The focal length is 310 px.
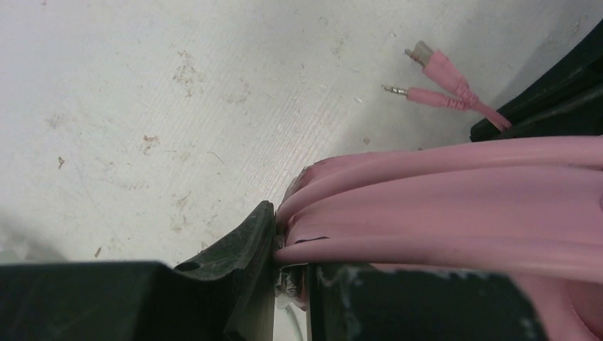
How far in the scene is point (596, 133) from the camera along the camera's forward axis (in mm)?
134

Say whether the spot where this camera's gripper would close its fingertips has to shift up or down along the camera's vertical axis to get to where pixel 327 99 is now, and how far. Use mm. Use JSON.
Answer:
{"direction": "up", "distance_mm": 76}

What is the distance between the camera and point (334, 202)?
0.100 m

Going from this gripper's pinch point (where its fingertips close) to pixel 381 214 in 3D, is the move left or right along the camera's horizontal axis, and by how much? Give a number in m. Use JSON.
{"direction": "right", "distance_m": 0.028}

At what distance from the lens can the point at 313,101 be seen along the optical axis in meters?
0.246

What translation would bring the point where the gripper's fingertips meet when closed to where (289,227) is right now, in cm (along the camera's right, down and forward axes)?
(0.1, 0.2, -4.2)

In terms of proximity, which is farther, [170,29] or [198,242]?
[198,242]

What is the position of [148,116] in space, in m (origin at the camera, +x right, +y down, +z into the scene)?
(-0.132, -0.051, 0.268)

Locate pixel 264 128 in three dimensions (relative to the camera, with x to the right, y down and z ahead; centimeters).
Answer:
(-2.9, -3.8, 25.5)

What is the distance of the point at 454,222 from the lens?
3.06 inches

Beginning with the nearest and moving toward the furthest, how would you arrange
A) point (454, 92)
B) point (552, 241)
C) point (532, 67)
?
1. point (552, 241)
2. point (454, 92)
3. point (532, 67)

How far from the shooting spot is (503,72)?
223mm

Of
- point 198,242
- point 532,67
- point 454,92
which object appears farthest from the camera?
point 198,242

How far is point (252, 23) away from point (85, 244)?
26.1 centimetres

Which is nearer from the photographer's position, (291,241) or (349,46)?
(291,241)

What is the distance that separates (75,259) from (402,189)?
33.8cm

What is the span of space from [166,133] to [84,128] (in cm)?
8.2

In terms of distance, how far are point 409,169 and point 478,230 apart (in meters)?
0.028

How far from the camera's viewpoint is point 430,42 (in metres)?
0.227

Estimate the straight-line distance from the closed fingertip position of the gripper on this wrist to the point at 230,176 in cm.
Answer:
12.9

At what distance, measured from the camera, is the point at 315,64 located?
0.792 ft

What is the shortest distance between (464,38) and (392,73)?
0.056 m

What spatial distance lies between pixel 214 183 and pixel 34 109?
0.186 m

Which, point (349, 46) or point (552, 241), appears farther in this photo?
point (349, 46)

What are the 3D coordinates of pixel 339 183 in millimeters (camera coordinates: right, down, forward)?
(13, 3, 101)

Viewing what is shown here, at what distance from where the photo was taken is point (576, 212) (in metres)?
0.070

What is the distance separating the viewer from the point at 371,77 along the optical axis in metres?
0.237
